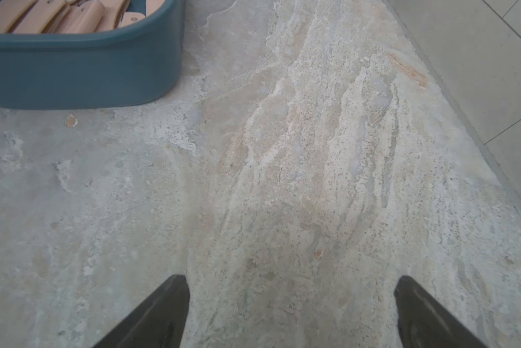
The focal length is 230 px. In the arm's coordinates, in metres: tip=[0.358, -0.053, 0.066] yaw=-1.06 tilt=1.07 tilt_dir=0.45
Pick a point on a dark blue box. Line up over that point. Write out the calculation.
Dark blue box: pixel (73, 68)
Where the gripper would land: (279, 297)
Offset right in the image ≈ -0.134 m
Offset up in the image ≈ 0.105 m
Image right, in the arm's axes = (cos(yaw), sin(yaw)) = (cos(-1.06), sin(-1.06)) = (0.489, -0.872)
Image up, in the arm's axes = (-sin(yaw), cos(yaw)) = (0.872, 0.489)
Move = offset right · image right + offset up · image up = -0.134 · (0.489, -0.872) + 0.105 · (0.872, 0.489) = (0.026, 0.168) m
Goal = tip + move = (0.358, -0.053) + (0.026, 0.168) = (0.384, 0.115) m
Distance to move = √(0.026² + 0.168²) = 0.170 m
Lined up already (within 0.02 m)? 0.170 ≥ 0.02, so no
